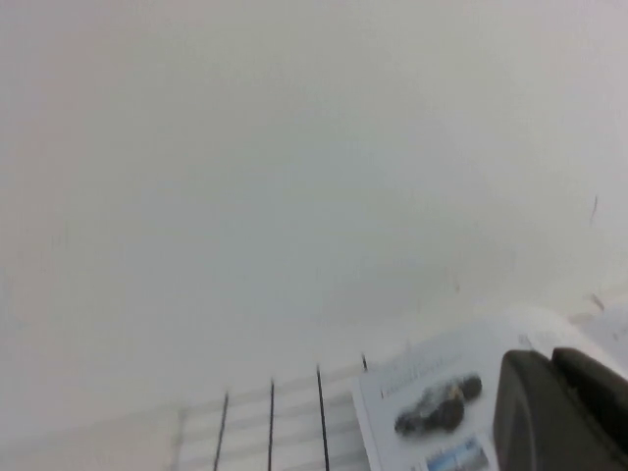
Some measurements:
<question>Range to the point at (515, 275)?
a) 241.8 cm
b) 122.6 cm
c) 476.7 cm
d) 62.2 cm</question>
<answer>d</answer>
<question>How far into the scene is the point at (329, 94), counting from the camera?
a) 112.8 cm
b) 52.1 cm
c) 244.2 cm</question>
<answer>b</answer>
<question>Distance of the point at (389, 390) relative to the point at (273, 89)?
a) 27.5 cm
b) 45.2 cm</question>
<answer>a</answer>
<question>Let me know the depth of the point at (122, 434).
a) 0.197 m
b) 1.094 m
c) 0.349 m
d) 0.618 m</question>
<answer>d</answer>
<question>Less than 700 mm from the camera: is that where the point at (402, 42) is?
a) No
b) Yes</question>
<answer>b</answer>
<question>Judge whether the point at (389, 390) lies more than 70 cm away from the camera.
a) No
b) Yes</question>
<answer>a</answer>
